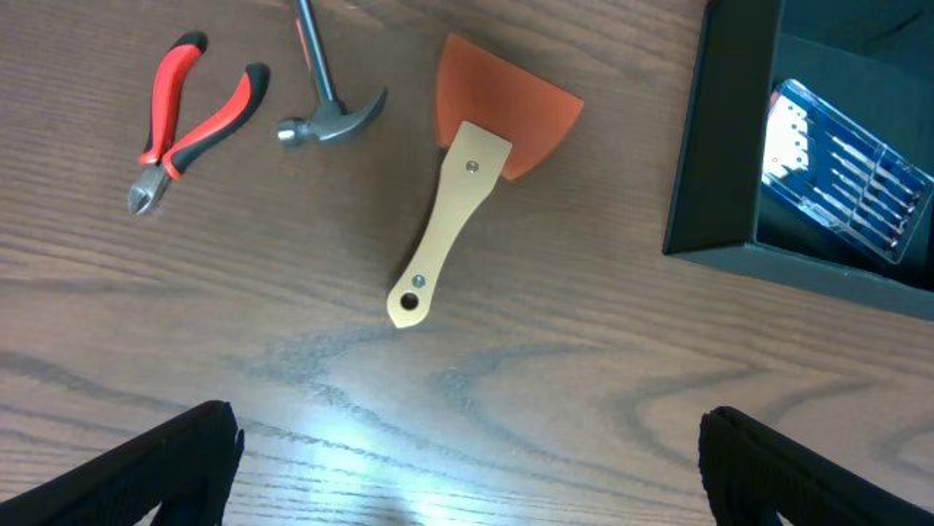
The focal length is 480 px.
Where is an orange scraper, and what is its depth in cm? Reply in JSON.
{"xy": [504, 114], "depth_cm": 29.6}
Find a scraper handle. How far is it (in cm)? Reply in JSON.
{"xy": [475, 161], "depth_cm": 28.4}
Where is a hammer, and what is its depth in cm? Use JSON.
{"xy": [332, 124], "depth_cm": 27.8}
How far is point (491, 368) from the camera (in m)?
0.292
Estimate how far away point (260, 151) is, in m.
0.284
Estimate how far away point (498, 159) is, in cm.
28.6
